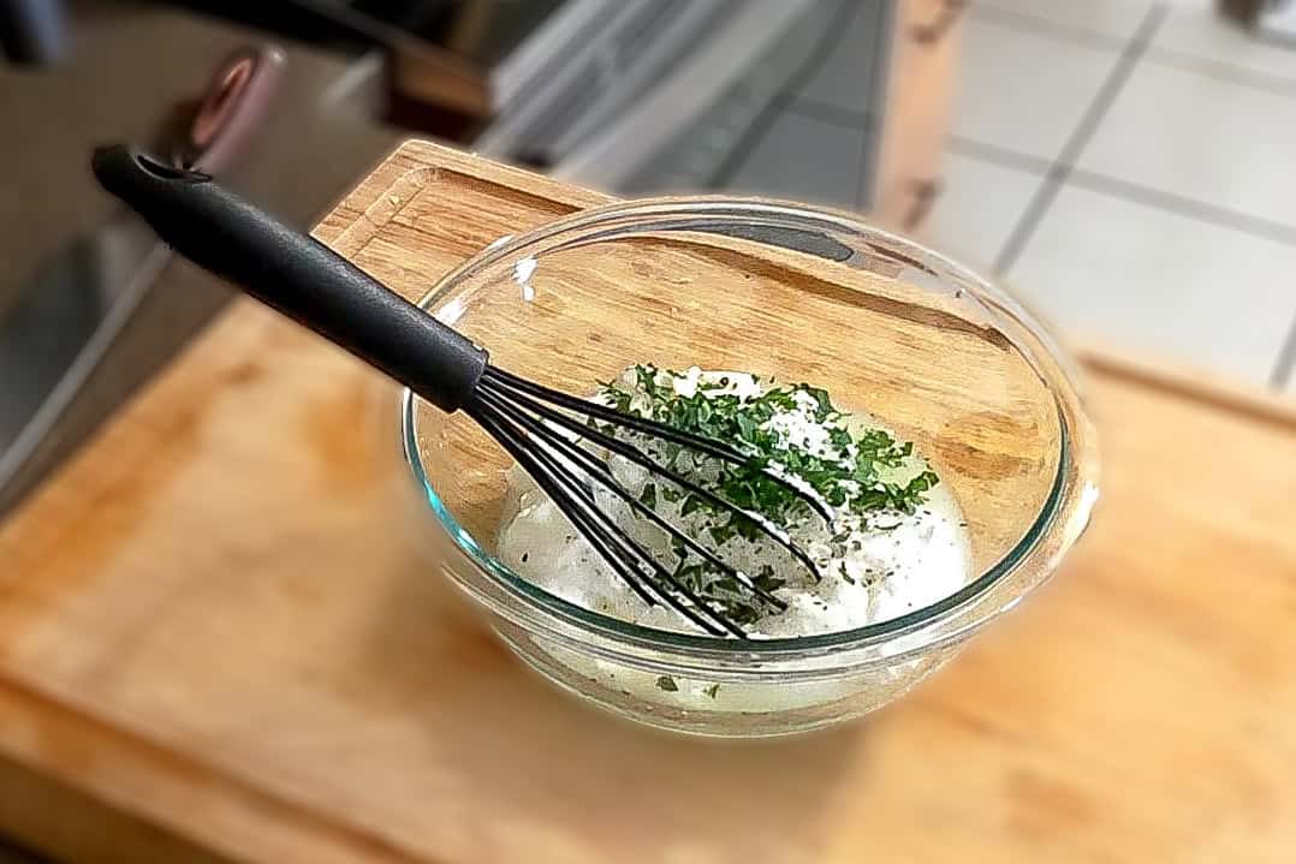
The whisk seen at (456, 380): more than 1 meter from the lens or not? No.
